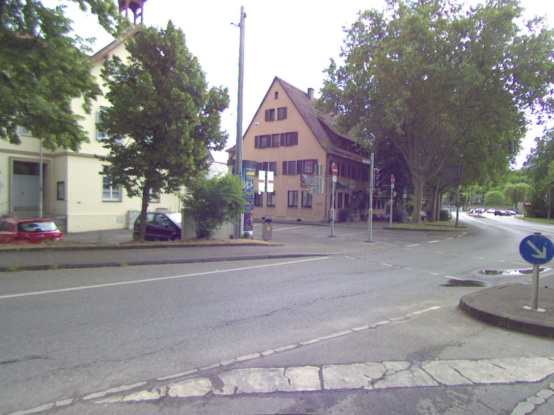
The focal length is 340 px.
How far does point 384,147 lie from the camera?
36304 millimetres

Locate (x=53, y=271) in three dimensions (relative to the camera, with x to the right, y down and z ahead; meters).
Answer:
(-4.56, 1.27, 7.12)

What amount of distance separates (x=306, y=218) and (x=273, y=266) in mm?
24918

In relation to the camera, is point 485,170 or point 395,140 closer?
point 395,140

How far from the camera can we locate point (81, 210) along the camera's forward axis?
70.3 ft

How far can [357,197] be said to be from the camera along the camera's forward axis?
3930 cm

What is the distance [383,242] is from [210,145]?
8.10 metres

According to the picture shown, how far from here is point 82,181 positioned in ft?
70.2

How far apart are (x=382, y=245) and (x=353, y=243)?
1236 mm

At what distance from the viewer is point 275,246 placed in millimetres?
11422

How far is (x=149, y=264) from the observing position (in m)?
8.21

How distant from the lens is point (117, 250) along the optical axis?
366 inches

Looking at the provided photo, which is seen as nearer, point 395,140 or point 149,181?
point 149,181

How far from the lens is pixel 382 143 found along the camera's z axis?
36.0m

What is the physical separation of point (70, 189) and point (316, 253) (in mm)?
17192

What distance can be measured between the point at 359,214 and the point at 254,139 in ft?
48.1

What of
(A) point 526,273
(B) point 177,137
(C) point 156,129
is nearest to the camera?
(A) point 526,273

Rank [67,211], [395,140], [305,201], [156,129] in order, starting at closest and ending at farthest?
[156,129]
[67,211]
[395,140]
[305,201]

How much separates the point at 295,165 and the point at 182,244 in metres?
24.1

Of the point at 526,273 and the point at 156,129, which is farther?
the point at 156,129

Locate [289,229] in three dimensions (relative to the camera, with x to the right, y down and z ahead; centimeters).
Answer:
(86, 141, 2306)

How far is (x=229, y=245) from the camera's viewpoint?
11.1 m

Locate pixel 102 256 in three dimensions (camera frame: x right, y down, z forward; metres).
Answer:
(-4.23, 1.15, 8.42)
